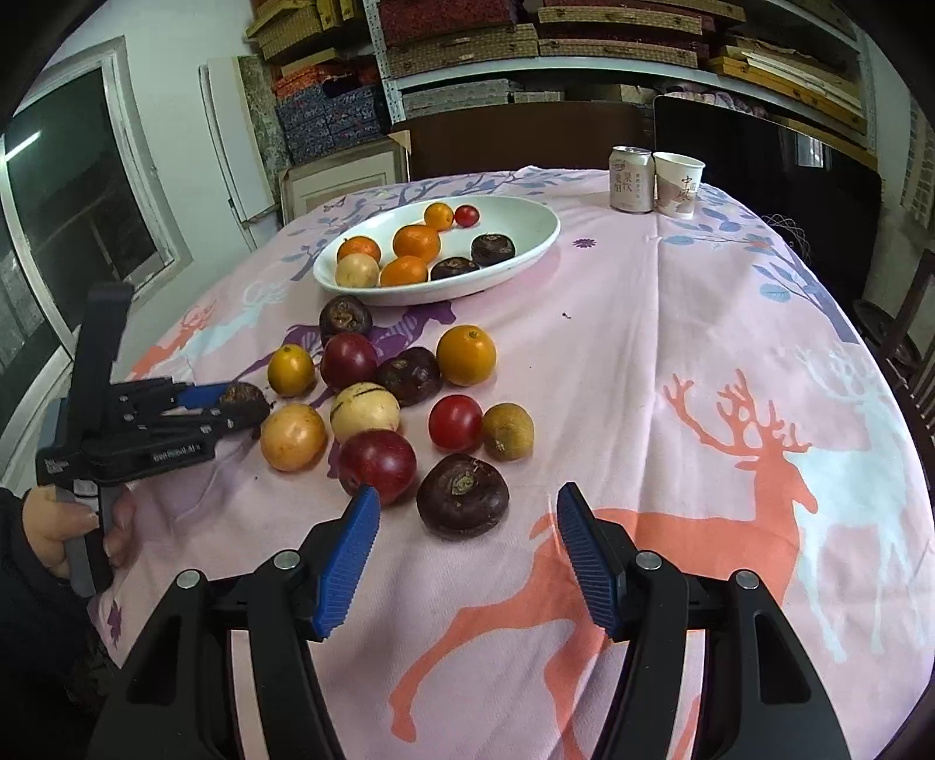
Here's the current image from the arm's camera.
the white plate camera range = 36.1 centimetres
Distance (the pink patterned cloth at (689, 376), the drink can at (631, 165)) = 33.7 centimetres
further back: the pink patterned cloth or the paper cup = the paper cup
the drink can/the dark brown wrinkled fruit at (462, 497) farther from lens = the drink can
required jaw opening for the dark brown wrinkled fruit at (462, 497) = 4.1 centimetres
